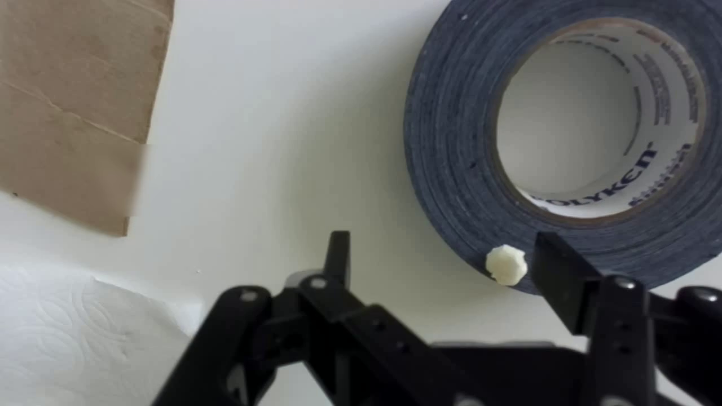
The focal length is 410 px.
Question: what's the real distance the black masking tape near 445,129 to the surface at 23,76
A rough figure will do.
Answer: 25 cm

Question: How far off is the surface at 253,223 from the surface at 667,48? A rough figure will do.
Answer: Estimated: 22 cm.

Question: Looking at this photo, what's the depth of the surface at 247,214? A rough figure will do.
Answer: Somewhere near 25 cm.

